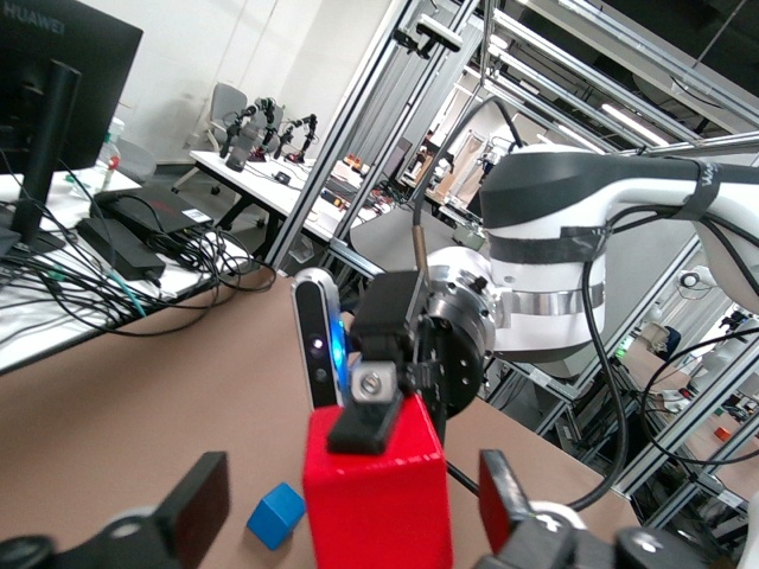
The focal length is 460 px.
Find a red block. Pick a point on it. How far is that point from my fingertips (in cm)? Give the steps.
Where the fingertips would meet: pixel (354, 463), depth ≈ 16.4 cm
Red block: pixel (377, 510), depth ≈ 18.1 cm
Forward = object depth - fingertip depth = 18.1 - 16.4 = 1.7 cm
Right of the fingertips ≈ 0.8 cm
Down from the fingertips ≈ 2.5 cm
Total distance = sqrt(forward^2 + right^2 + down^2) = sqrt(1.7^2 + 0.8^2 + 2.5^2) = 3.1 cm
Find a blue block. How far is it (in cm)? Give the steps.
Location: (280, 510)
Opposite edges: (262, 500), (292, 530)
Size in the image = sqrt((292 - 262)^2 + (530 - 500)^2) = 42 px
Physical size ≈ 5.4 cm
Distance from the camera = focal length * physical size / size in the image = 460 * 5.4 / 42 = 59.1 cm
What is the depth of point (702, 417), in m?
1.272
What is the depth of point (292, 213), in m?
1.294
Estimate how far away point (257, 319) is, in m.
1.070
